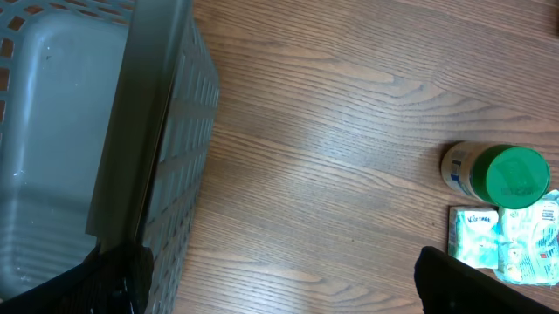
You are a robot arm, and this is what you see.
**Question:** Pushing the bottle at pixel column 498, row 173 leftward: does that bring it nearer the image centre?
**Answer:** yes

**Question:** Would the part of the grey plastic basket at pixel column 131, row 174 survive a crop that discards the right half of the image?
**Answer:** yes

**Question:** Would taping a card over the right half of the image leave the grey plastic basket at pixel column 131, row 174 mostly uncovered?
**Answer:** yes

